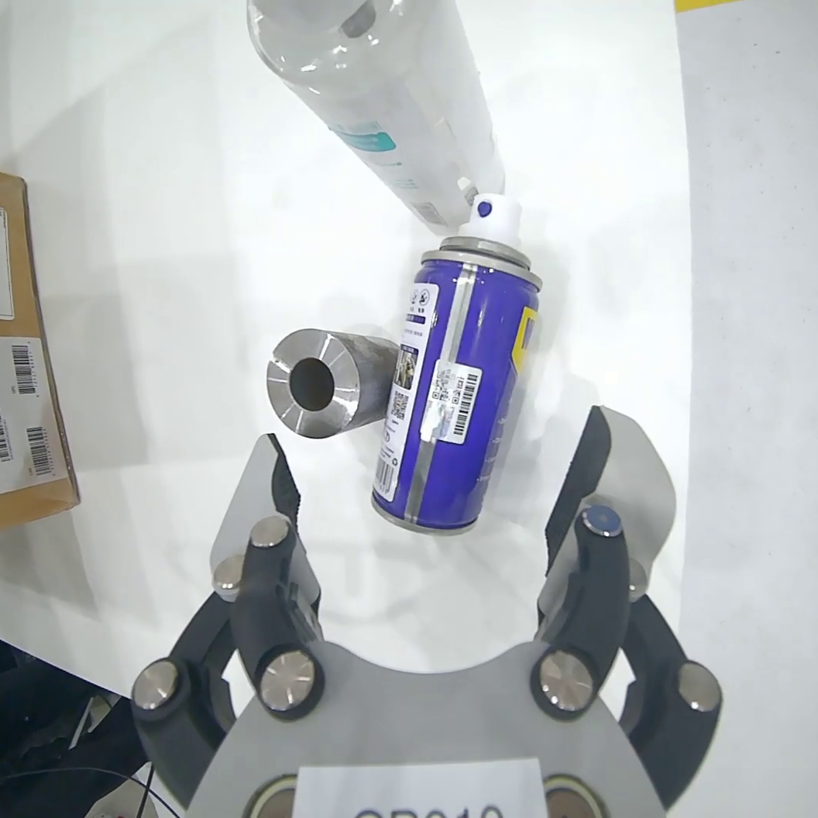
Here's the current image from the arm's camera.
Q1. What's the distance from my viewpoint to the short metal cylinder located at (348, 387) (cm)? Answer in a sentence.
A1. The estimated depth of the short metal cylinder located at (348, 387) from the camera is 12.4 cm.

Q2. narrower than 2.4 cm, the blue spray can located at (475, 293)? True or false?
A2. False

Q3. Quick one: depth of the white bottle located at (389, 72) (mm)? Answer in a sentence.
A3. The white bottle located at (389, 72) lies at roughly 67 mm from the camera.

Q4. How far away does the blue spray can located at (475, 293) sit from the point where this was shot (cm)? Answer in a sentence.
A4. The blue spray can located at (475, 293) sits 11.5 cm from the camera.

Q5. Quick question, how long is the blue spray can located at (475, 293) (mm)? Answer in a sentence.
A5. The actual length of the blue spray can located at (475, 293) is close to 116 mm.

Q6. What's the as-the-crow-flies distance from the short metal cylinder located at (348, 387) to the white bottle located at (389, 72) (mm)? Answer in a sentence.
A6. In the real scene, the short metal cylinder located at (348, 387) and the white bottle located at (389, 72) are separated by 84 mm, point to point.

